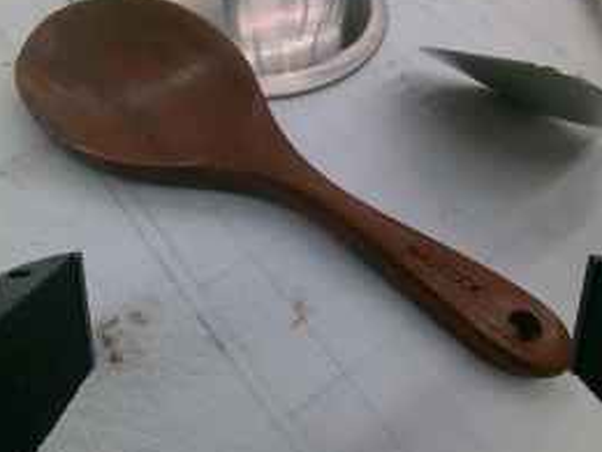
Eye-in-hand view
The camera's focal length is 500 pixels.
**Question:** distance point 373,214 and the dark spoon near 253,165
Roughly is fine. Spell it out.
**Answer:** Four centimetres.

